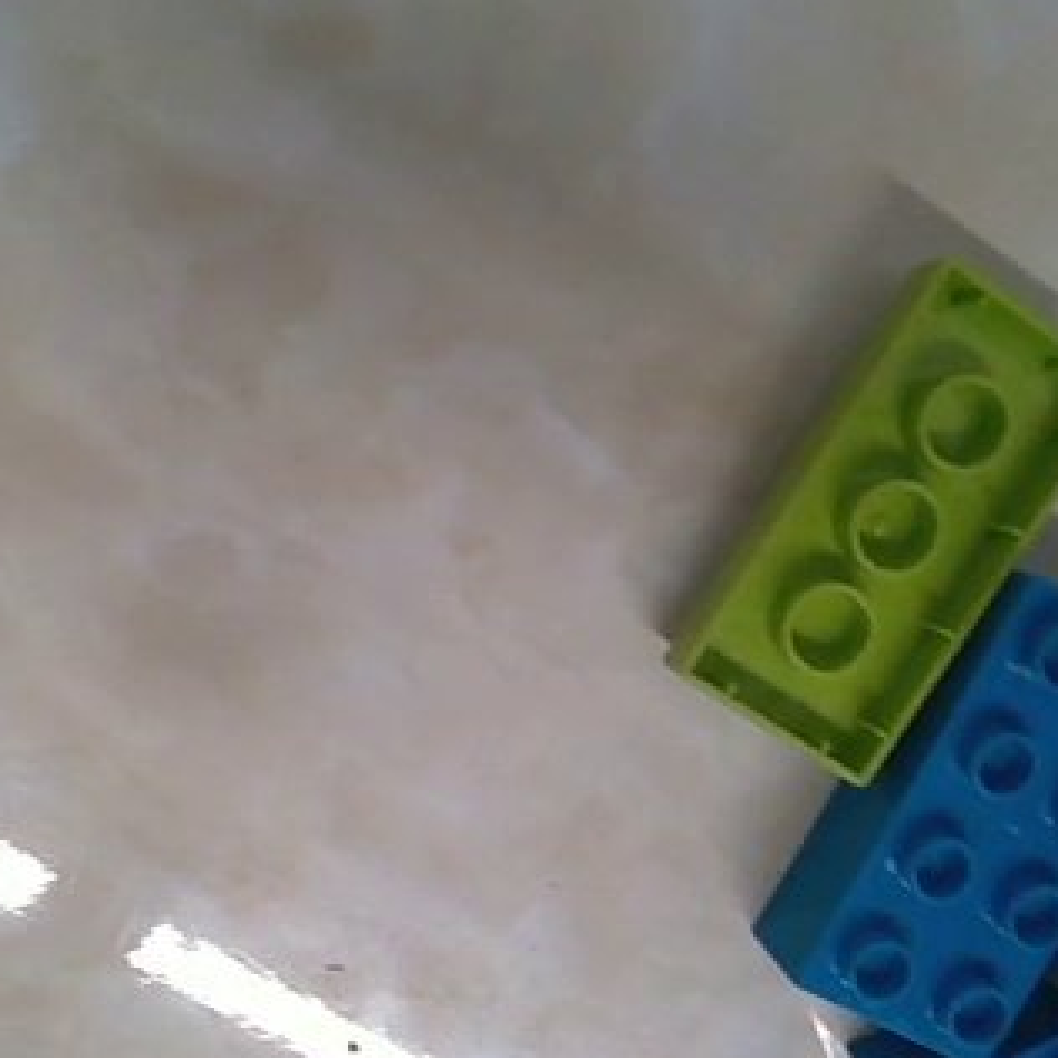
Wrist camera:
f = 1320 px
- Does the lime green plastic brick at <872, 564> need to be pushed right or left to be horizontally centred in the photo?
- left
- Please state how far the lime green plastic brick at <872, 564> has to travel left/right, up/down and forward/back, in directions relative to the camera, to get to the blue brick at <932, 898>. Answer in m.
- 0.007 meters to the right, 0.045 meters down, 0.003 meters back
